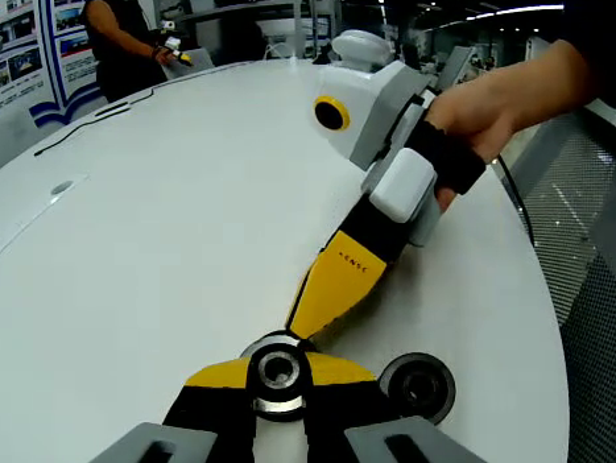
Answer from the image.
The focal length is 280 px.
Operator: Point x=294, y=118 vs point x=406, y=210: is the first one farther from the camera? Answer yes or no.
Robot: Yes.
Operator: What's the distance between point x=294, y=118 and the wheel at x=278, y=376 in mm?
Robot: Roughly 424 millimeters.
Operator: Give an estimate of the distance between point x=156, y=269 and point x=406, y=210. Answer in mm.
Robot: Roughly 174 millimeters.
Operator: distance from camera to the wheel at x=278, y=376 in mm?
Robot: Roughly 118 millimeters.
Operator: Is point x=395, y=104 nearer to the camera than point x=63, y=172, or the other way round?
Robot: Point x=395, y=104.
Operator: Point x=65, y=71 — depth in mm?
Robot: Roughly 1192 millimeters.
